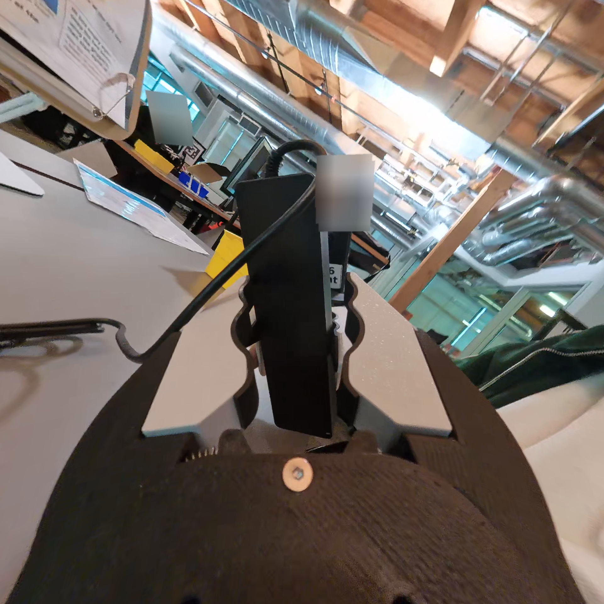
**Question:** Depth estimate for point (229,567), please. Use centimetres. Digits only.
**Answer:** 3.9

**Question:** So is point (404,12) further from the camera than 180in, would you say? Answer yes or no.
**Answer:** No

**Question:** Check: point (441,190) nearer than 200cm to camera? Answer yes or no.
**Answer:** No

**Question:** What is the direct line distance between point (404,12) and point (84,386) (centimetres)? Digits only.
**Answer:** 399.5

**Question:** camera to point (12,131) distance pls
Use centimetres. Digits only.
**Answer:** 277.1

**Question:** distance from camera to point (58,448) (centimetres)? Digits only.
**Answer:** 13.4

